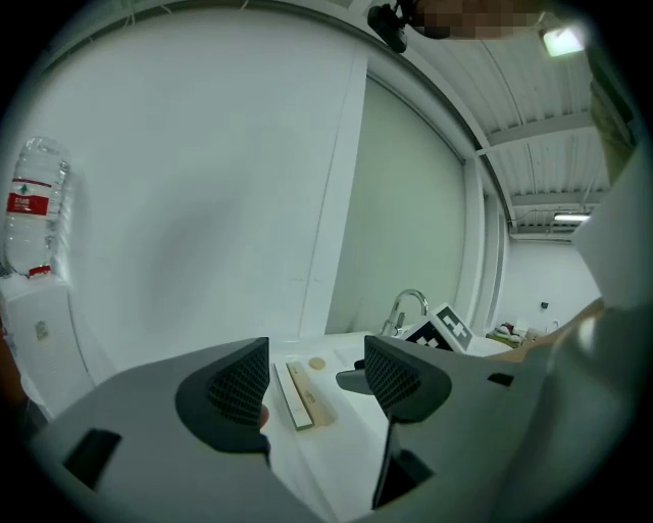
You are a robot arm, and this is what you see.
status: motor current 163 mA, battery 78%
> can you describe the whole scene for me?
a gripper with black ridged pads is held over a white surface where a long pale item and a small round tan thing are lying. there's a curved metal tap behind them next to a panel with black and white markers, and an upside-down clear bottle with a red label sits on a white water dispenser at the left. the walls are white and the ceiling has beams and bright lights.
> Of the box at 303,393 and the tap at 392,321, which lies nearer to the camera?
The box, I think.
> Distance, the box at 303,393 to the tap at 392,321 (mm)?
Best guess: 430 millimetres.
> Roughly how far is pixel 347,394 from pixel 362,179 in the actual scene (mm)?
Straight line: 866 millimetres.
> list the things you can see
gripper jaws, water bottle, tap, black and white markers, long pale item, small round tan thing, ceiling lights
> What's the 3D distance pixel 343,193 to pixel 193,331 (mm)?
It's about 647 millimetres.
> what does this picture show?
it's a wide, round-edged view past two gripper jaws towards a white counter with a tap, in a bright white room with a big water bottle off to the left.
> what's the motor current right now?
163 mA
